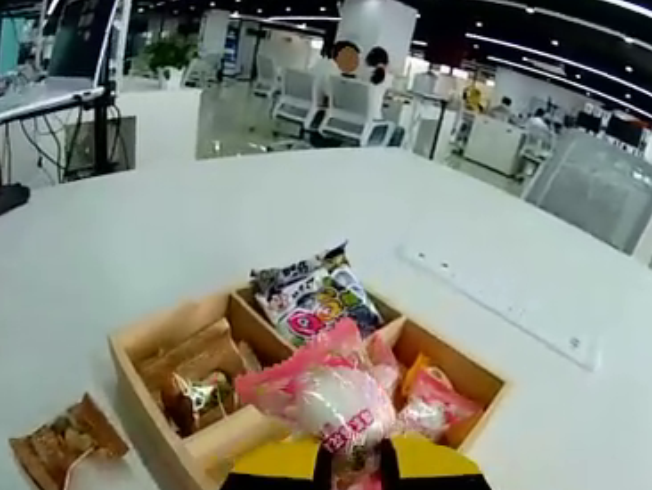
Operator: please estimate depth for the wooden divided tray at pixel (150,367)
Tell me briefly.
Robot: Roughly 21.2cm from the viewpoint.
Operator: Give me the direct distance from the pink marshmallow packet at pixel (328,400) to the spot at pixel (396,232). Tell me briefly.
Robot: Just about 46.3cm.
Operator: Which one is closer up, the pink marshmallow packet at pixel (328,400) or the spot at pixel (592,392)? Answer in a sentence.
Robot: Pretty sure it's the pink marshmallow packet at pixel (328,400).
Operator: what is distance of the spot at pixel (396,232) to the camera
Tell me briefly.
Robot: Around 55.5cm.
Operator: Is the spot at pixel (407,474) or the spot at pixel (358,104) the nearer one? Tell me briefly.
Robot: Should be the spot at pixel (407,474).
Operator: What's the range from the camera to the spot at pixel (337,371)? Answer in a sentence.
Robot: It's about 12.0cm away.
